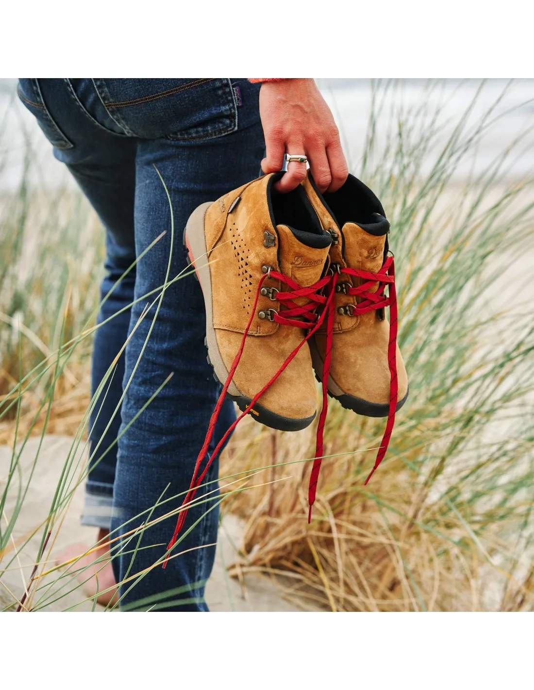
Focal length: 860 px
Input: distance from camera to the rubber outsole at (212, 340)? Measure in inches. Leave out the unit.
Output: 38.0
